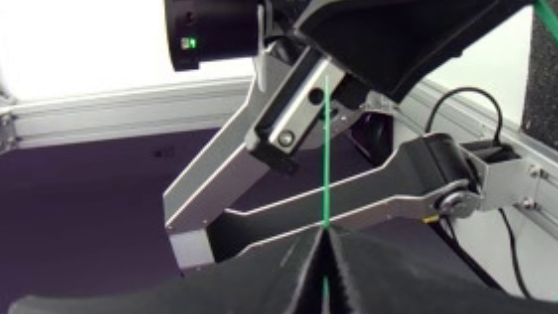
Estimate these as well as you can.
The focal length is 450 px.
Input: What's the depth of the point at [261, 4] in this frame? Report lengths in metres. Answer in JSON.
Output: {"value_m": 0.236}
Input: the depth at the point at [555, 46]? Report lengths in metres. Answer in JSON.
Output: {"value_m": 0.395}
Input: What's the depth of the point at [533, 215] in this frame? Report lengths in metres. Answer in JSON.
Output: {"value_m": 0.441}
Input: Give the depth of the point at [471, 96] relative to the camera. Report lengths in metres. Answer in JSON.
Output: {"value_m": 0.585}
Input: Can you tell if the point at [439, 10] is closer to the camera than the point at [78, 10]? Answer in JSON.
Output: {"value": true}
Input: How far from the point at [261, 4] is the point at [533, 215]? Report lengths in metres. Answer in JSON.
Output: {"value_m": 0.386}
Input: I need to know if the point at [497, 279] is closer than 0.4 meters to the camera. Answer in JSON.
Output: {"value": false}
